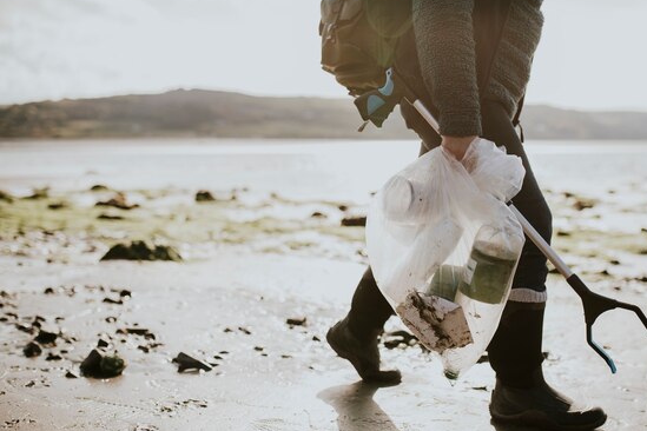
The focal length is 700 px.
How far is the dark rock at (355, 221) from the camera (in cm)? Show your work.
Opposite edges: (340, 221), (366, 220)
Real span ≈ 33.4 cm
Apparent span = √((366 - 340)² + (221 - 220)²) = 26 px
Depth = focal length × real span / apparent span = 700 × 33.4 / 26 = 899.2 cm
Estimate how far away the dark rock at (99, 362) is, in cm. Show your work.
Opposite edges: (82, 361), (123, 372)
Real span ≈ 19.4 cm
Apparent span = √((123 - 82)² + (372 - 361)²) = 42 px
Depth = focal length × real span / apparent span = 700 × 19.4 / 42 = 323.3 cm
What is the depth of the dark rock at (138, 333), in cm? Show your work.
Opposite edges: (116, 329), (155, 337)
Real span ≈ 22.2 cm
Apparent span = √((155 - 116)² + (337 - 329)²) = 40 px
Depth = focal length × real span / apparent span = 700 × 22.2 / 40 = 388.5 cm
